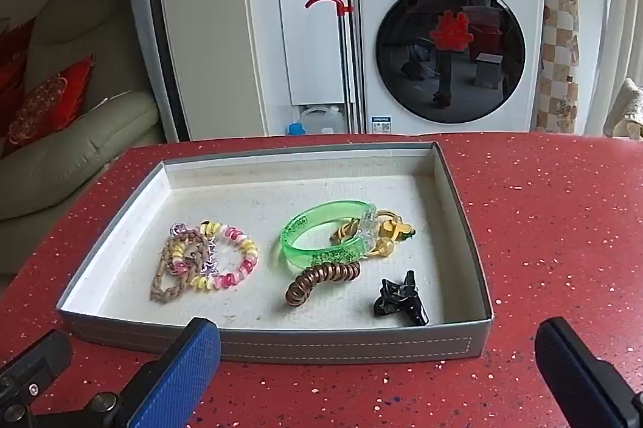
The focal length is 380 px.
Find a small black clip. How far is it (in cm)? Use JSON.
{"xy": [398, 298], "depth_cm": 22.5}
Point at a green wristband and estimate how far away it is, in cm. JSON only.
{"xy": [340, 213], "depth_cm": 30.4}
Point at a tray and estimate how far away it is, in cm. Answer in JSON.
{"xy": [252, 191], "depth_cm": 35.7}
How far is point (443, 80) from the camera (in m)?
1.19
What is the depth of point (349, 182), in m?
0.36
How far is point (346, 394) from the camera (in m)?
0.19
